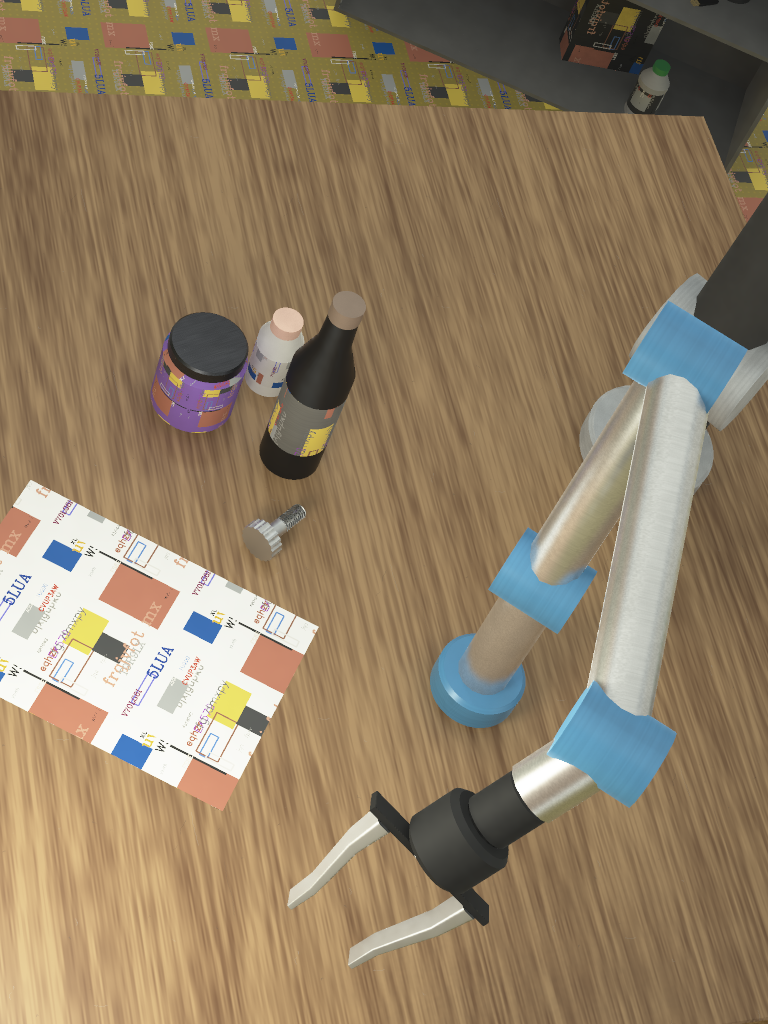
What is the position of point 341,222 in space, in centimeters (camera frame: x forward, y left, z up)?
(201.4, 4.5, 30.9)

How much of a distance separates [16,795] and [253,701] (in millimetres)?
227

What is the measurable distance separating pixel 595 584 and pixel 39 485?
542mm

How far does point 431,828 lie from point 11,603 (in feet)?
1.62

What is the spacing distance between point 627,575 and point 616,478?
137 mm

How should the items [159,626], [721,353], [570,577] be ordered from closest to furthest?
[721,353]
[570,577]
[159,626]

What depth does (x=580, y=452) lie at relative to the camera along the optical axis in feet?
6.33

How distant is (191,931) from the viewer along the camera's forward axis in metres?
1.54

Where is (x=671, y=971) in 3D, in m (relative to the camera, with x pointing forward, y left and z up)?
(1.634, -0.249, -0.398)

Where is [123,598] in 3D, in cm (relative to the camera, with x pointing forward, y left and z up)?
(169.0, 23.3, -7.7)

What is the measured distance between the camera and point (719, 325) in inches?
68.48

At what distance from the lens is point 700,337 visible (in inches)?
54.12

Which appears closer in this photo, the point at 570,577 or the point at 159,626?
the point at 570,577

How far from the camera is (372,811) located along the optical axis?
1.36 meters

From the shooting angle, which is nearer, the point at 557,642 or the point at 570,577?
the point at 570,577

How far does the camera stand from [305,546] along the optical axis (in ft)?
5.82

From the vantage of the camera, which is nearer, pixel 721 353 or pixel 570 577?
pixel 721 353

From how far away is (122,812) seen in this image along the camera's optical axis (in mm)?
1577

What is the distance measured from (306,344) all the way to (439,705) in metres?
0.35

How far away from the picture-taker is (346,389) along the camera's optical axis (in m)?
1.71

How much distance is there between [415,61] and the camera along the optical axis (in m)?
3.42

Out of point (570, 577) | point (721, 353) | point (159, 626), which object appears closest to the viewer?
point (721, 353)

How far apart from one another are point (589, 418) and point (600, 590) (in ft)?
0.61
